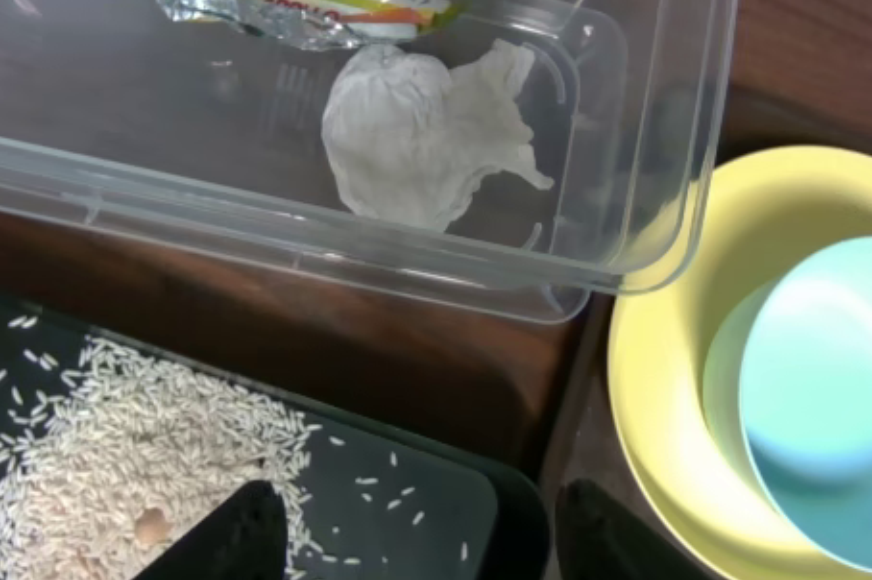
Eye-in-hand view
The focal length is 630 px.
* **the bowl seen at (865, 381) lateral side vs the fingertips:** right
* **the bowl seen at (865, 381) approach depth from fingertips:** 15.6cm
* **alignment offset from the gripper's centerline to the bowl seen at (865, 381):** right 19.8cm and down 8.1cm
